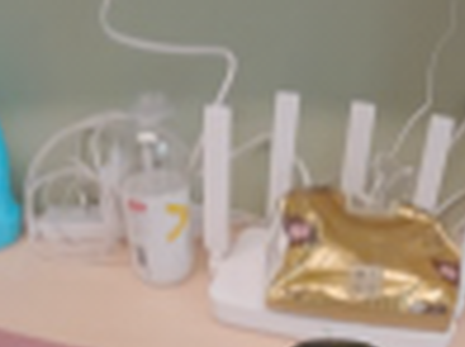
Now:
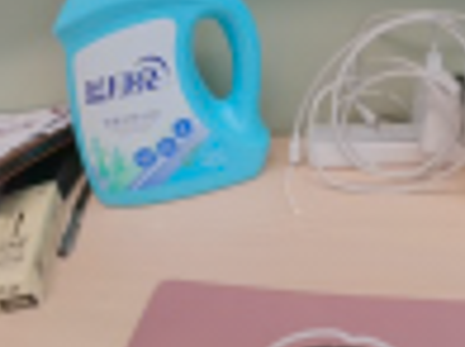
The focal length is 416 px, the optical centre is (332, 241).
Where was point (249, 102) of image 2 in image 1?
[1, 190]
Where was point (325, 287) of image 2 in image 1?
[2, 326]
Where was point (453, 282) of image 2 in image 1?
[74, 332]
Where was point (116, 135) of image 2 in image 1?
out of view
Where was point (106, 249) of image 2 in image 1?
out of view
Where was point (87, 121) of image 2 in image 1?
out of view
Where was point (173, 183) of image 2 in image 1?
out of view
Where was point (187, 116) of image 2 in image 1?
out of view
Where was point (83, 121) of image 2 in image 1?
out of view
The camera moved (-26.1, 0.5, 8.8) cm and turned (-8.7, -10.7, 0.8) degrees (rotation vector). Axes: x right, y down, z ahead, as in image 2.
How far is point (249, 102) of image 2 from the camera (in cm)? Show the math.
Match in image 1: (1, 190)
Lens distortion: too large to triangulate
Depth ≈ 35.7 cm
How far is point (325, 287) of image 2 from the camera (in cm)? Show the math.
Match in image 1: (2, 326)
Lens distortion: too large to triangulate
Depth ≈ 28.7 cm
